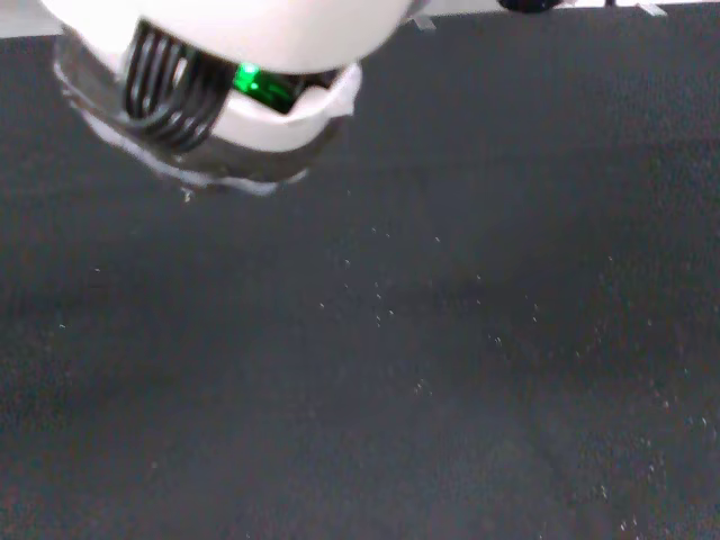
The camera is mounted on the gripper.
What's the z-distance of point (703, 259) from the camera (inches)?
17.2in

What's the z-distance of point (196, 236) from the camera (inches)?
18.2in

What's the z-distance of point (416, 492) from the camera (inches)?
12.2in

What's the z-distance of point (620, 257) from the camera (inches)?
17.4in

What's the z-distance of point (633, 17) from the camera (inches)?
30.3in

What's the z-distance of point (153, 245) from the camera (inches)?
17.9in

